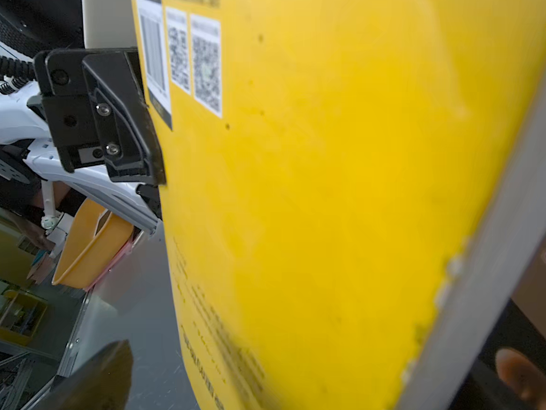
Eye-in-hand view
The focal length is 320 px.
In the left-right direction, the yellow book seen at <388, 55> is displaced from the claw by 12 mm right.
